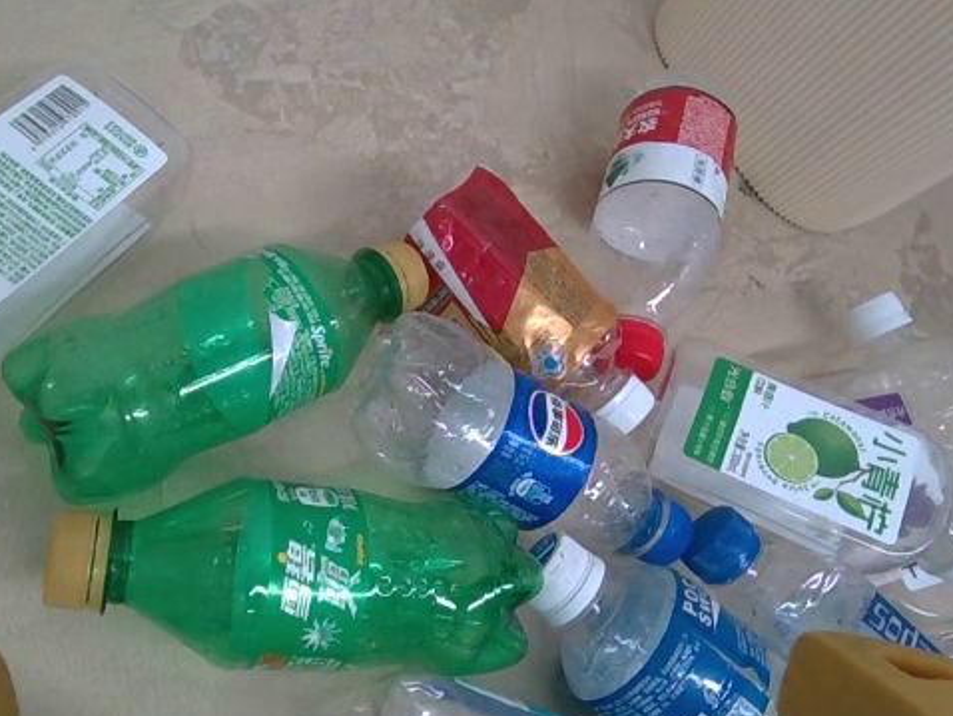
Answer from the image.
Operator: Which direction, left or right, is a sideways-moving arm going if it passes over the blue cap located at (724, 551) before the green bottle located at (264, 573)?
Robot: Left
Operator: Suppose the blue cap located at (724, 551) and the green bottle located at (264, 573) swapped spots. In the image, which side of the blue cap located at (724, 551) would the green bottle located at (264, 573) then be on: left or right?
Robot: Right
